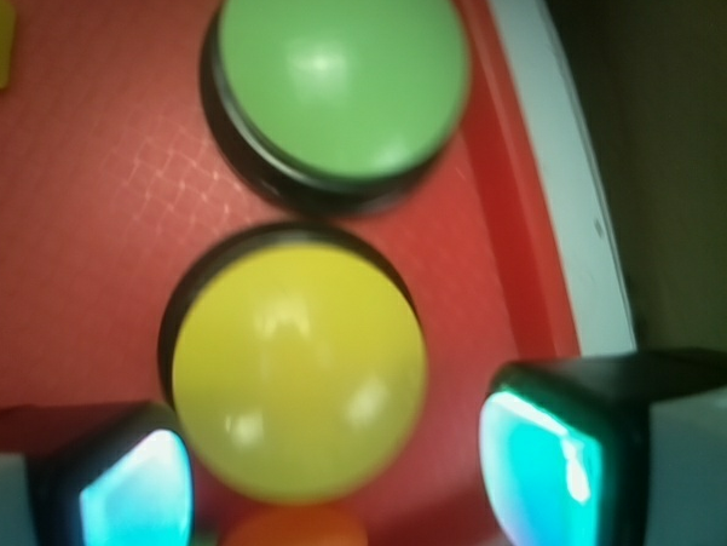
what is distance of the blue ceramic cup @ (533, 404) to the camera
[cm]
Not in the image.
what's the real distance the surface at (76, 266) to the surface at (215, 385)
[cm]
About 6.9cm.
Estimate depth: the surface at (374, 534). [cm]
About 15.2cm.
